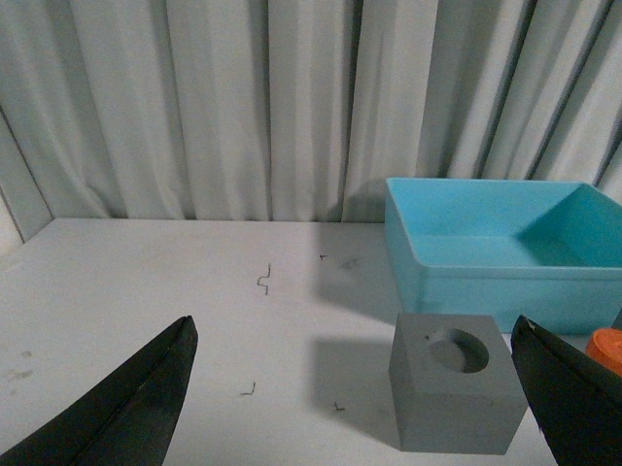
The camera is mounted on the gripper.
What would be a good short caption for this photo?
Gripper reaching over a white table
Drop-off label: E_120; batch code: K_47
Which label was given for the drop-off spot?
The drop-off label is E_120.
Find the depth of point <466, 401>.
Approximately 29.3 cm.
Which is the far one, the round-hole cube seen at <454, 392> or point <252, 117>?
Point <252, 117>.
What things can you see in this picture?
There's a gray block with a round hole, an open light-blue box, part of an orange object, a white surface, a pale curtain and two dark gripper fingers.
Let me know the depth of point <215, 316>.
Approximately 48.0 cm.
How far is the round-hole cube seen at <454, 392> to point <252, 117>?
Approximately 45.9 cm.
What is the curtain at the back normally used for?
A curtain is normally used to block light or give privacy.
